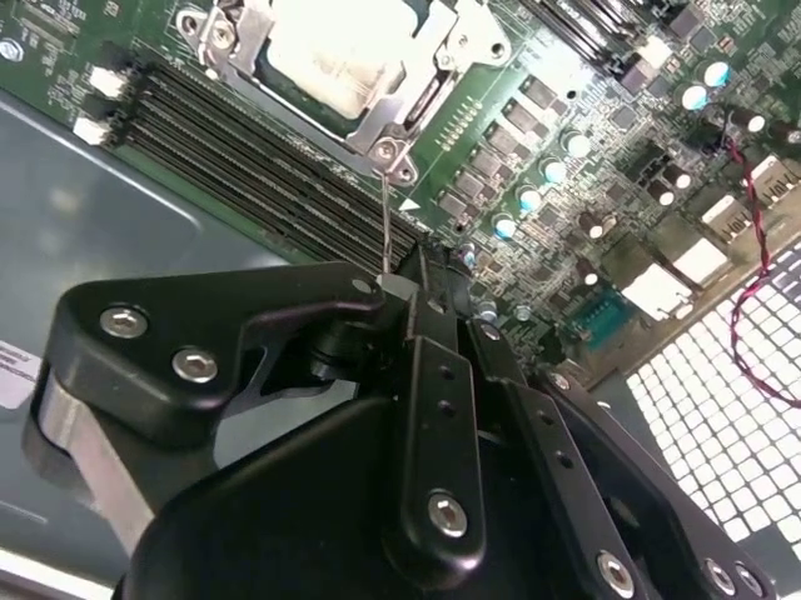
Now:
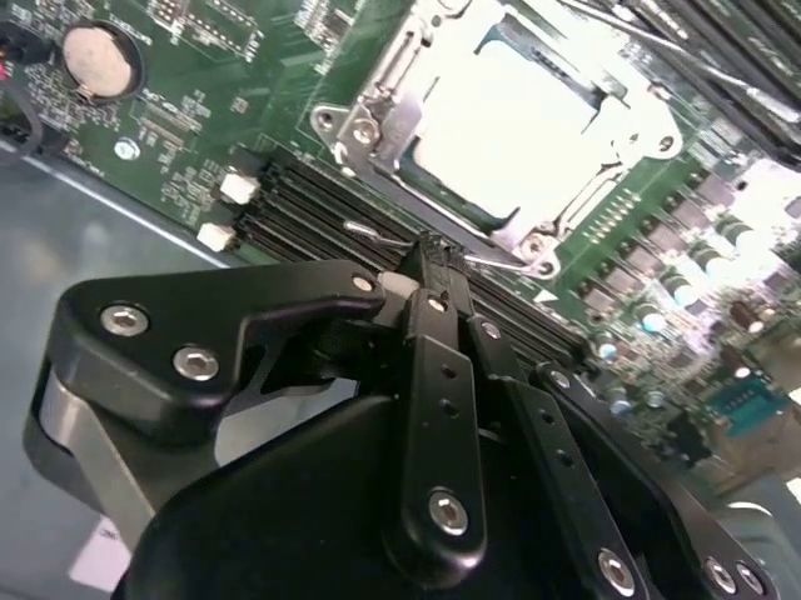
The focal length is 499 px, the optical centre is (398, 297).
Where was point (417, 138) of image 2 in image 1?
[268, 39]
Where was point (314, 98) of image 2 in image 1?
[179, 2]
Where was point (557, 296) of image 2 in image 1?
[419, 205]
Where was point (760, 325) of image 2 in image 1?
[598, 231]
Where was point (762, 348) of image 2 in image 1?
[612, 260]
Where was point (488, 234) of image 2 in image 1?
[345, 137]
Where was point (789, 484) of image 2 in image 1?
[628, 380]
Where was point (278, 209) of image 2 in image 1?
[154, 111]
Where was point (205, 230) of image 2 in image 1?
[80, 124]
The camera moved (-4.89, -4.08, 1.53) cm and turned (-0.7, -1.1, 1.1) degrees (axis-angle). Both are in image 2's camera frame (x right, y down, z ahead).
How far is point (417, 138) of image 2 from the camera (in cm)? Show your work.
Match in image 1: (268, 39)
Lens distortion: small
Without the rotation = (268, 39) rotated by (0.7, 1.1, -1.1) degrees = (272, 35)
Disparity in x = 272 - 417 = -145 px
Pixels from centre = 272 - 398 = -126 px
Depth = (focal length * move right - pixels from centre * move ahead) / disparity = (499 * (-4.89) - (-126) * 1.53) / (-145) = (-2440.11 - (-192.78)) / (-145) = -2247.33 / (-145) = 15.5 cm
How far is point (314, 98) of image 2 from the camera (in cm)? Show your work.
Match in image 1: (179, 2)
Lens distortion: small
Without the rotation = (179, 2) rotated by (0.7, 1.1, -1.1) degrees = (183, 0)
Disparity in x = 183 - 314 = -131 px
Pixels from centre = 183 - 398 = -215 px
Depth = (focal length * move right - pixels from centre * move ahead) / disparity = (499 * (-4.89) - (-215) * 1.53) / (-131) = (-2440.11 - (-328.95)) / (-131) = -2111.16 / (-131) = 16.1 cm
